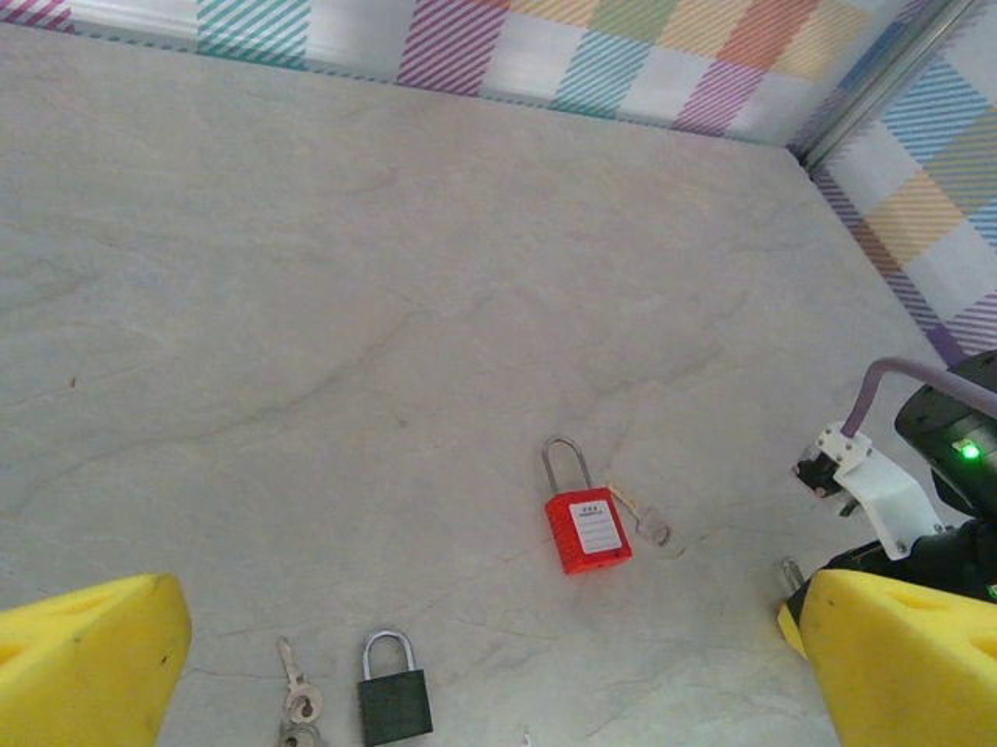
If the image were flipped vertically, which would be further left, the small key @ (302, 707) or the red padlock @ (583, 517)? the small key
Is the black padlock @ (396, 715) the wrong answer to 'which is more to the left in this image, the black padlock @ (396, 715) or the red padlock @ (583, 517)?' no
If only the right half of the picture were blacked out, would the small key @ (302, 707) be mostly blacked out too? no
